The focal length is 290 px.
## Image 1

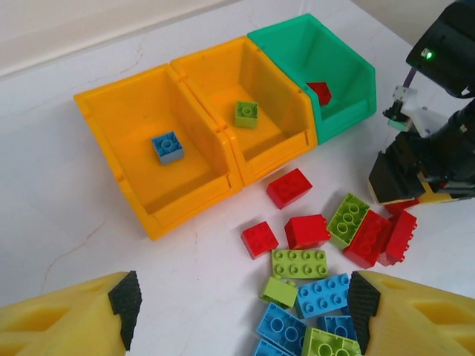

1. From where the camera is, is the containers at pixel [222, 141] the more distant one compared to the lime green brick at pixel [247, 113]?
No
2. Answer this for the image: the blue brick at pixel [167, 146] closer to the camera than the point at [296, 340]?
No
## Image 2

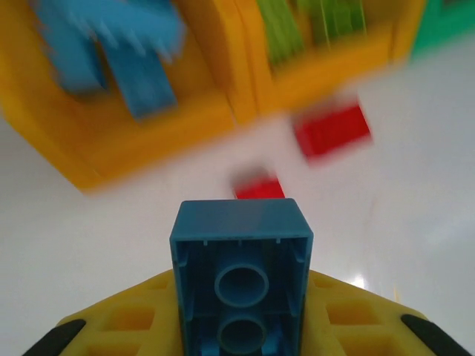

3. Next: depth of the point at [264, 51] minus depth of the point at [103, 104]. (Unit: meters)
Approximately -0.051 meters
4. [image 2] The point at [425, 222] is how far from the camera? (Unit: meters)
Approximately 0.242 meters
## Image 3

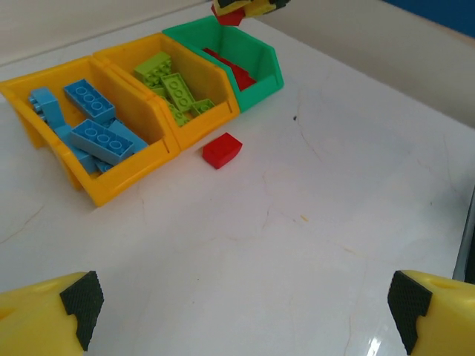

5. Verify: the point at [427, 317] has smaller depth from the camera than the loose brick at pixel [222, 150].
Yes
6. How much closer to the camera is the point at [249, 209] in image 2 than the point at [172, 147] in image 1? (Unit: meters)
0.293 meters
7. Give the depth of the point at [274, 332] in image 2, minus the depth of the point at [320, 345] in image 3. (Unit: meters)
-0.209 meters
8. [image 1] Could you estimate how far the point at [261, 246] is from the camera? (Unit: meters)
Approximately 0.326 meters
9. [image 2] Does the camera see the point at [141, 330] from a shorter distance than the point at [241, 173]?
Yes
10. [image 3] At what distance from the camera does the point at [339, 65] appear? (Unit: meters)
Approximately 0.652 meters
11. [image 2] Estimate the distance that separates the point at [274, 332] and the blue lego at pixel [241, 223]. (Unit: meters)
Approximately 0.032 meters
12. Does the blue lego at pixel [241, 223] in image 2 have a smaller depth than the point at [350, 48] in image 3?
Yes
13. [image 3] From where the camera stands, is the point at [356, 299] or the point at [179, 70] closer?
The point at [356, 299]
